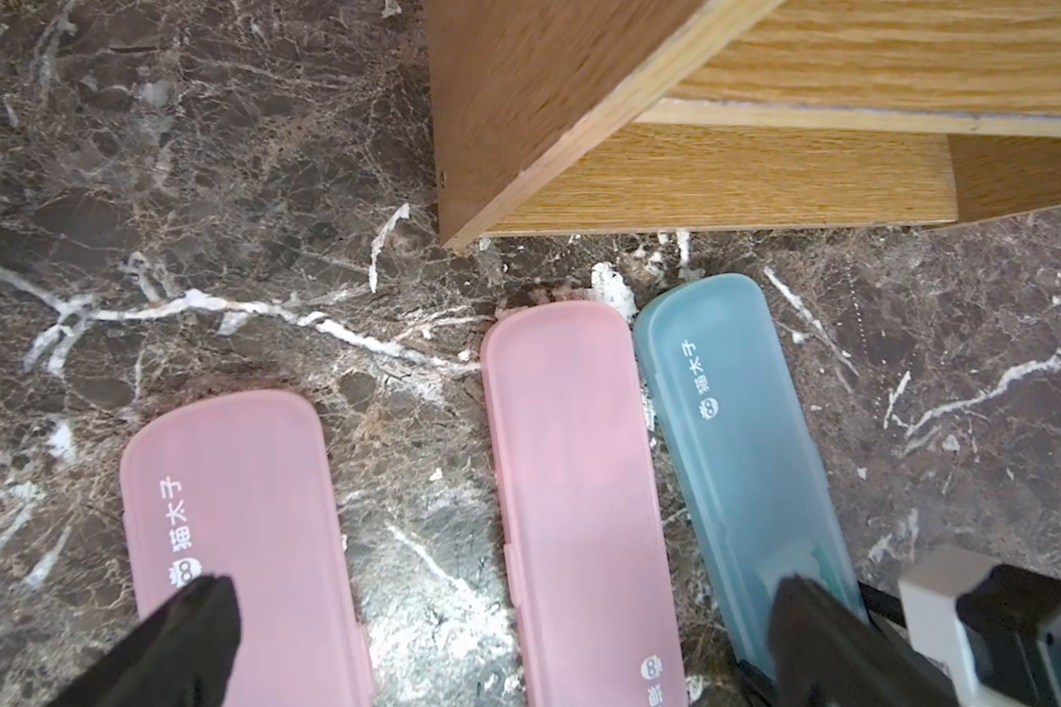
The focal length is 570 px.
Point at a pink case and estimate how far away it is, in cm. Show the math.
Position in the image: (584, 553)
Edge pixels: (507, 564), (663, 540)
Size in the image = sqrt((663 - 507)^2 + (564 - 540)^2) = 158 px
True size: about 7.7 cm
Depth = focal length * true size / size in the image = 570 * 7.7 / 158 = 27.8 cm
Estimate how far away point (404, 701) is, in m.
0.25
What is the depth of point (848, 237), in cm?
34.3
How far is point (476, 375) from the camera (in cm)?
27.4
